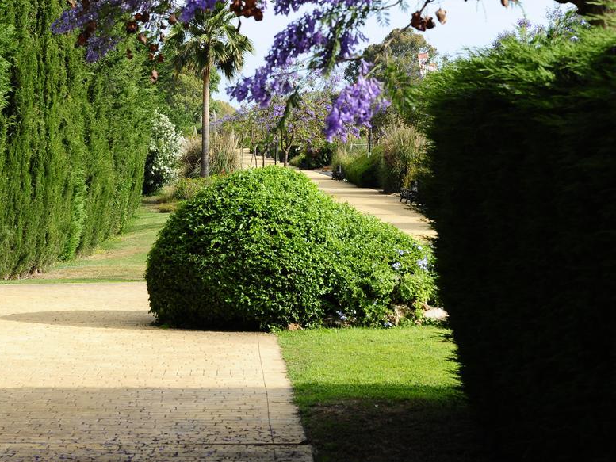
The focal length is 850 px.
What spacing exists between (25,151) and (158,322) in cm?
677

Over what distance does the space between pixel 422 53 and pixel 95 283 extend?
155 ft

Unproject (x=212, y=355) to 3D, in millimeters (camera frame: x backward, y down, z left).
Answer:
(-7747, 1130, 872)

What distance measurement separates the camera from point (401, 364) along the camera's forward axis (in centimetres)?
732

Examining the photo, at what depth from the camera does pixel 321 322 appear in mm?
8990

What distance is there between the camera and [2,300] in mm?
11281

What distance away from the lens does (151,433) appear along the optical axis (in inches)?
208

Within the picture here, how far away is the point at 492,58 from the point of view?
4.27 metres

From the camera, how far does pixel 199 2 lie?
4890mm

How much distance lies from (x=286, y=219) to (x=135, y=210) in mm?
19732

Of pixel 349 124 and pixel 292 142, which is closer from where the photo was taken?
pixel 349 124

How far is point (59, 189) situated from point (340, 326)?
367 inches

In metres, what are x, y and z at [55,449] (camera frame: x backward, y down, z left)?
(-4.91, 1.26, 1.46)

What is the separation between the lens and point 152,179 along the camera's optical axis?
128 ft

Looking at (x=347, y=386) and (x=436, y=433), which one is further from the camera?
(x=347, y=386)

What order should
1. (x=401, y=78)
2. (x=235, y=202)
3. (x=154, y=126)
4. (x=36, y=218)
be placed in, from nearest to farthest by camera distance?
(x=401, y=78) → (x=235, y=202) → (x=36, y=218) → (x=154, y=126)

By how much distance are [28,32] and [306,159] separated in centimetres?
4290

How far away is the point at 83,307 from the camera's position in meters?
11.1

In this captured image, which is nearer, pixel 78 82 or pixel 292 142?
pixel 78 82

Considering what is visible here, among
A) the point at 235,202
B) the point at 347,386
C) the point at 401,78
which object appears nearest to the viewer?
the point at 401,78

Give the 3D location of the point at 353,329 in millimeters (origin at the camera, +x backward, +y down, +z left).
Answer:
(-8944, 1027, -471)

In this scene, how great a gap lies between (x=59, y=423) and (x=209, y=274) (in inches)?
133

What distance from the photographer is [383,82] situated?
161 inches
